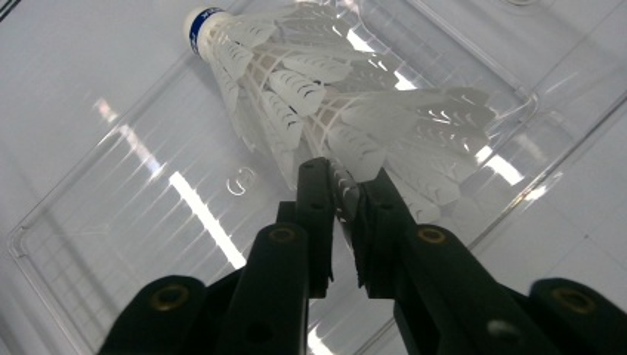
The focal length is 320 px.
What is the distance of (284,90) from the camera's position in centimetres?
11.4

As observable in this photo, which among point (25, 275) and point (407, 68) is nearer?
point (407, 68)

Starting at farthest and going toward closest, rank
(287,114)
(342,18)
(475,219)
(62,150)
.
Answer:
1. (62,150)
2. (342,18)
3. (475,219)
4. (287,114)

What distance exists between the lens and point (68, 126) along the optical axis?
0.191 meters

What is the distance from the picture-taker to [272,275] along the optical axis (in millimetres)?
60

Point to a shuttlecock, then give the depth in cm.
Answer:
(326, 111), 11.0 cm

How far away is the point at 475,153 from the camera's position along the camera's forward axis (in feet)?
0.465

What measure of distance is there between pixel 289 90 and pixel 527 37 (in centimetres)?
12.5

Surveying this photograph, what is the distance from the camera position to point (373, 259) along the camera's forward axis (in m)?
0.079

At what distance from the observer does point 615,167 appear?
0.142 m

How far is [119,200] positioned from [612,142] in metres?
0.247

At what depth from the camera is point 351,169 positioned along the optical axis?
101 millimetres

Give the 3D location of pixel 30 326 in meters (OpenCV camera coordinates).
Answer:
(-0.159, 0.084, 0.180)

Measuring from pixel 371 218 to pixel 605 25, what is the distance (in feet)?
0.529

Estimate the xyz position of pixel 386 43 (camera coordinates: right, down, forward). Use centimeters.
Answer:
(3.8, -6.8, 16.4)

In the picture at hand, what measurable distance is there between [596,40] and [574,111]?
35mm

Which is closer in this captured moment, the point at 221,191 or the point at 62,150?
the point at 221,191

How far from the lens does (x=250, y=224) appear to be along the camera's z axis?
16.4cm
